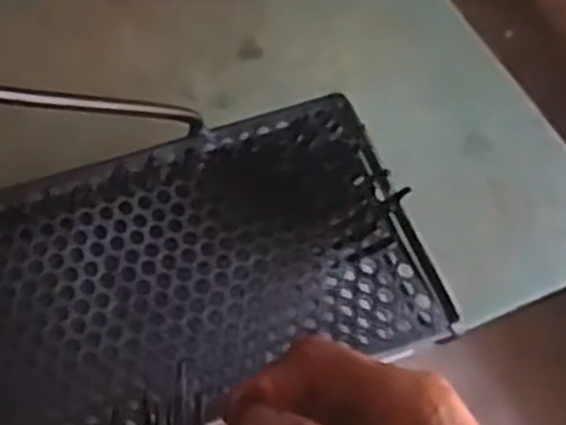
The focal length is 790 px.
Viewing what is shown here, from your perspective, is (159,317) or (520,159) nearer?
(159,317)

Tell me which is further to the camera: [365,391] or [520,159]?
[520,159]

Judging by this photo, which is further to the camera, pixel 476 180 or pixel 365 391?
pixel 476 180

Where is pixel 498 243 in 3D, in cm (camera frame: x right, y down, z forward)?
(13.8, 1.7, 63.1)

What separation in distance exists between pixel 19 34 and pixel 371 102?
270mm

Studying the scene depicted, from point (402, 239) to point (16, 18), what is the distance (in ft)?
0.992

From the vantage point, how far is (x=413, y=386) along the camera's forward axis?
0.348 m

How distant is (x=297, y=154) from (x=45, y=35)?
0.211 m

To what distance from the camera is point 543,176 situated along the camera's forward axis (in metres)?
0.662

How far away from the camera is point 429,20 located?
2.214 feet

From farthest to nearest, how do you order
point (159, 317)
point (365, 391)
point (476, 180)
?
point (476, 180)
point (159, 317)
point (365, 391)

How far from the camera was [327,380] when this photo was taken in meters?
0.366

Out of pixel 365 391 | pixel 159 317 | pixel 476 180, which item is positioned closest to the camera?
pixel 365 391

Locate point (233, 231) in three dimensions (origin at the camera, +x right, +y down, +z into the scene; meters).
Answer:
(-0.030, 0.010, 0.464)

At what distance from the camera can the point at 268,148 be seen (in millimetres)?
480

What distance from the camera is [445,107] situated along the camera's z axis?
661mm

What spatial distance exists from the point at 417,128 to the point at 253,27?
142 millimetres

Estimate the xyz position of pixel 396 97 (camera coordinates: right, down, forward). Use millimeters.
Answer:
(79, -89, 650)

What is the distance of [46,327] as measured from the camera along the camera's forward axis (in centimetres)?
40.2

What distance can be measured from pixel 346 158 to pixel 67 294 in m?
0.181

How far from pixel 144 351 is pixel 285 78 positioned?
0.891 feet

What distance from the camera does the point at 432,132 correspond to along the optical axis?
2.143ft

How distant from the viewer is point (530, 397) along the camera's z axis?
1.301 m
